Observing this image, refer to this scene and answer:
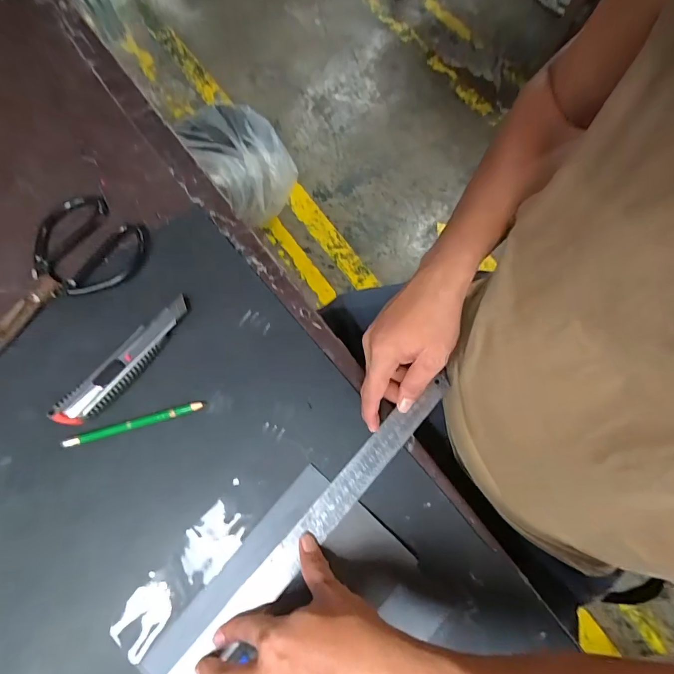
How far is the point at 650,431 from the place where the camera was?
22.6cm

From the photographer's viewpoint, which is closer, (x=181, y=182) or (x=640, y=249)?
(x=640, y=249)

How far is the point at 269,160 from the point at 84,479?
1.112 metres

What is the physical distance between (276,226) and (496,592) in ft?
3.930

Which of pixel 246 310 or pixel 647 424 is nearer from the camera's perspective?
pixel 647 424

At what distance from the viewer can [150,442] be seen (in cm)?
39.1

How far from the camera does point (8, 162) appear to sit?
488 mm

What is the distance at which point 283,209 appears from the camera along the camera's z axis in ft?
4.320

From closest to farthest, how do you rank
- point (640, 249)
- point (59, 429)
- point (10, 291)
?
1. point (640, 249)
2. point (59, 429)
3. point (10, 291)

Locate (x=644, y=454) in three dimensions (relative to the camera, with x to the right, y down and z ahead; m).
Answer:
(0.179, 0.069, 0.226)

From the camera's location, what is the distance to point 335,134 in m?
1.476

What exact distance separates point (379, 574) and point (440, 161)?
4.679 feet

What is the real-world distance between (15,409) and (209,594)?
268 mm

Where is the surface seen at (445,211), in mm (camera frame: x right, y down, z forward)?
(391, -451, 1395)

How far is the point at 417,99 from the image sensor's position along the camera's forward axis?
5.139 ft

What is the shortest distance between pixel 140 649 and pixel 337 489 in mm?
213

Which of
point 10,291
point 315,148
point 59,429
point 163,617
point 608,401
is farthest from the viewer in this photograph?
point 315,148

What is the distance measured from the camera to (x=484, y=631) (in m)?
0.341

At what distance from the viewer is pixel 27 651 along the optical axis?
0.334 m

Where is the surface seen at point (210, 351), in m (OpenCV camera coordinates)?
(-0.134, 0.015, 0.411)

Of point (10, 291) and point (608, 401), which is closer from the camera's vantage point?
point (608, 401)

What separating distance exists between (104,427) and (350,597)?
0.916 feet

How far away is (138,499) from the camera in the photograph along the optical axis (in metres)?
0.378
